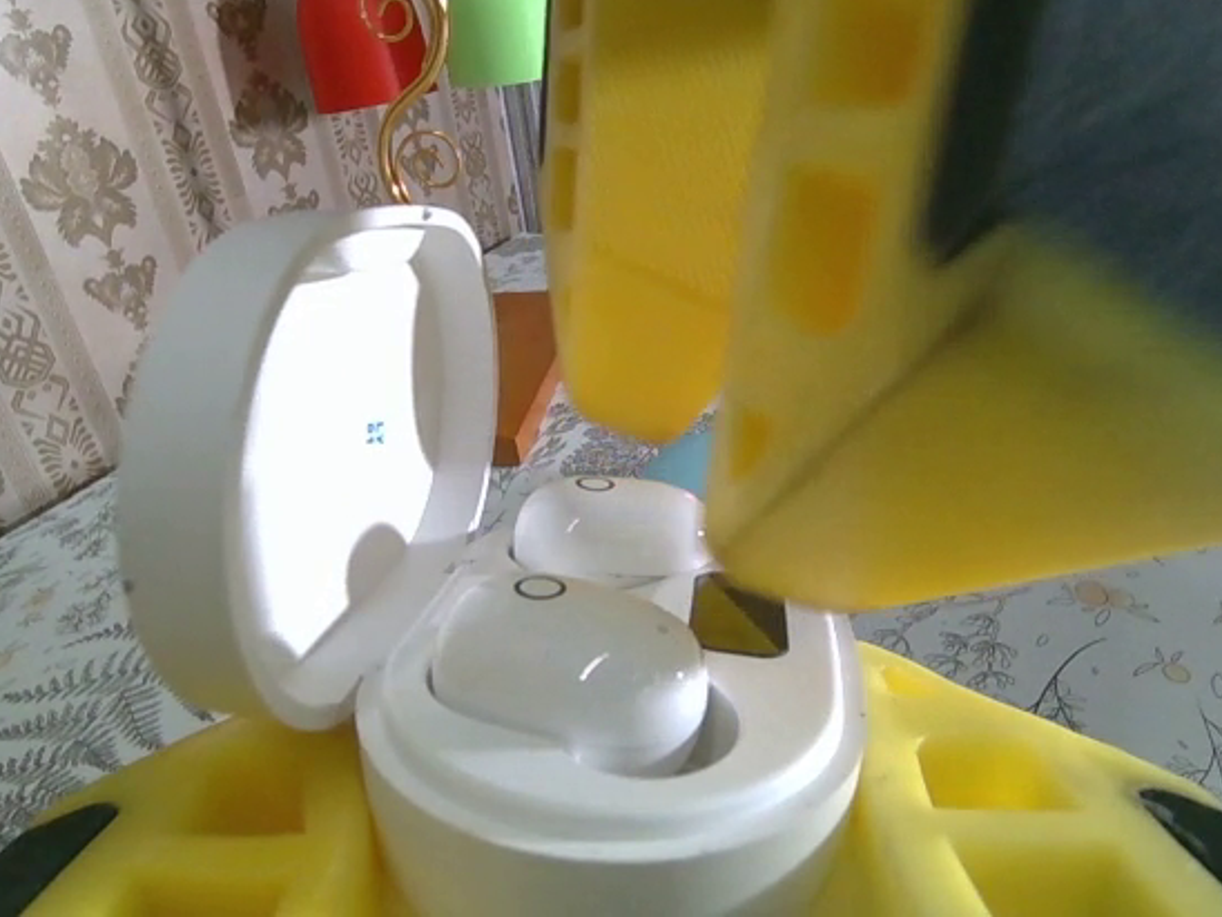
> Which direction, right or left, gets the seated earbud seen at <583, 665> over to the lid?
left
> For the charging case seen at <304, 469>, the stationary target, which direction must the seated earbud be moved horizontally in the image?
left
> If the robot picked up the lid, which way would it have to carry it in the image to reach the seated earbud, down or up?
down
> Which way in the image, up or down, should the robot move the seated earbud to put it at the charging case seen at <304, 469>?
up
